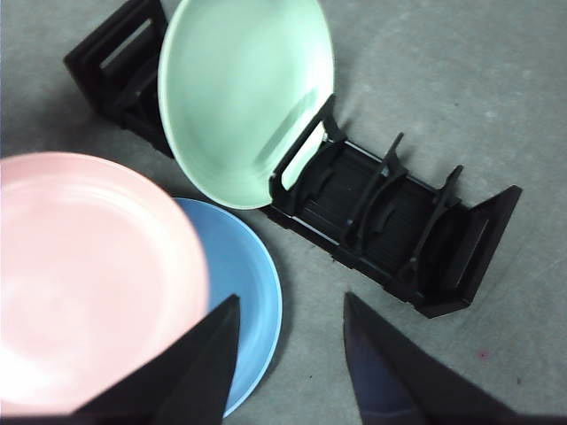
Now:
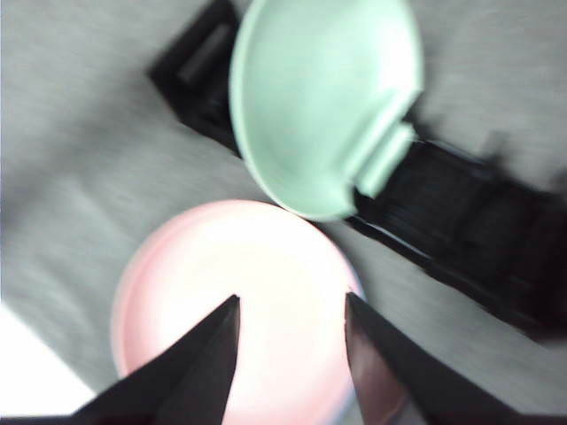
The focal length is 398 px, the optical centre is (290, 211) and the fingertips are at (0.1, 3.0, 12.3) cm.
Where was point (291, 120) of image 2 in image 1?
[216, 115]
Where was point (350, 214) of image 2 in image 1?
[266, 204]
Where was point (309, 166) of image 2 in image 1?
[233, 159]
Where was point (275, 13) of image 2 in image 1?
[206, 9]
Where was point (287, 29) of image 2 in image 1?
[216, 26]
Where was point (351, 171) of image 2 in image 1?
[272, 166]
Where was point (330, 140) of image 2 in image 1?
[254, 137]
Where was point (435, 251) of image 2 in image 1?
[341, 238]
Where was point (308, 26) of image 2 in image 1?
[236, 25]
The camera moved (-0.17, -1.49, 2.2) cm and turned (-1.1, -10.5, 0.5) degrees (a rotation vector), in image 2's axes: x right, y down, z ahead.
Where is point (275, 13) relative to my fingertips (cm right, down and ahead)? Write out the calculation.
In image 1: (206, 9)
Lens distortion: small
Without the rotation = (206, 9) rotated by (1.1, 10.5, -0.5) degrees = (278, 4)
Disparity in y = 4 - 13 = -9 px, too small to triangulate
Estimated depth: about 27.3 cm
Right of the camera = (x - centre x) * depth / focal length = (275 - 290) * 27.3 / 398 = -1.0 cm
Down from the camera = (y - centre y) * depth / focal length = (13 - 211) * 27.3 / 398 = -13.6 cm
From the fingertips = (right, down, depth) - fingertips = (-1.0, -13.6, 27.3) - (0.1, 3.0, 12.3) = (-1.1, -16.6, 15.0) cm
Between the fingers? no
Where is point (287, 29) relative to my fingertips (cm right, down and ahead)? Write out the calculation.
In image 1: (216, 26)
Lens distortion: small
Without the rotation = (216, 26) rotated by (1.1, 10.5, -0.5) degrees = (288, 20)
Disparity in y = 20 - 29 = -9 px, too small to triangulate
Estimated depth: about 28.7 cm
Right of the camera = (x - centre x) * depth / focal length = (287 - 290) * 28.7 / 398 = -0.2 cm
Down from the camera = (y - centre y) * depth / focal length = (29 - 211) * 28.7 / 398 = -13.1 cm
From the fingertips = (right, down, depth) - fingertips = (-0.2, -13.1, 28.7) - (0.1, 3.0, 12.3) = (-0.3, -16.1, 16.4) cm
Between the fingers? no
